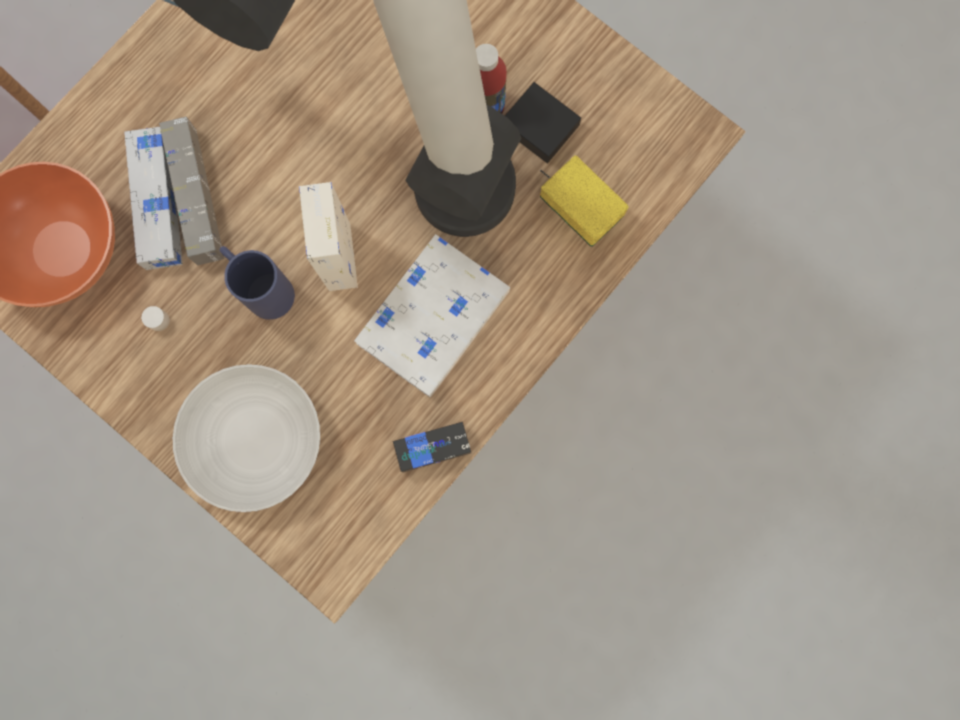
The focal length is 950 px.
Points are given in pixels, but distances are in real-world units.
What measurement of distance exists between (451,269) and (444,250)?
2.8cm

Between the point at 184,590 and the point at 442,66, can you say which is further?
the point at 184,590

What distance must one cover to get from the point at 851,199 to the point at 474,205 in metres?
1.26

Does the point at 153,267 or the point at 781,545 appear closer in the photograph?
the point at 153,267

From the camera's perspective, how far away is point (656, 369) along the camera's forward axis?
204.1 cm

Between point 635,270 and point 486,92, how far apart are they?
0.92 meters

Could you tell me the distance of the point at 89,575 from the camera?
1.98 meters

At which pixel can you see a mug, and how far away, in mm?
(256, 281), 1284 mm

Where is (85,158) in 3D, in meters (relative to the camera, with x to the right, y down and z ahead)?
(-0.545, -0.278, 1.315)

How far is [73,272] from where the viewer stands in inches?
50.62

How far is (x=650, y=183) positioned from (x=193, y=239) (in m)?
0.62

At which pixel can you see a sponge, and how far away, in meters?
(583, 200), 1.265 meters

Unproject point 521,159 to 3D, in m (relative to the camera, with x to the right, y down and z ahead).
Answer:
(0.057, -0.277, 1.315)

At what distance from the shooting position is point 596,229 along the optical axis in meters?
1.26

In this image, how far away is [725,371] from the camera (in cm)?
204.1

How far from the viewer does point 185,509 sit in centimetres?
199.6

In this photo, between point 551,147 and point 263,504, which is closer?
point 263,504

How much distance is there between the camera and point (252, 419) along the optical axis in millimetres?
1255

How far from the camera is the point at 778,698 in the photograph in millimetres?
1936
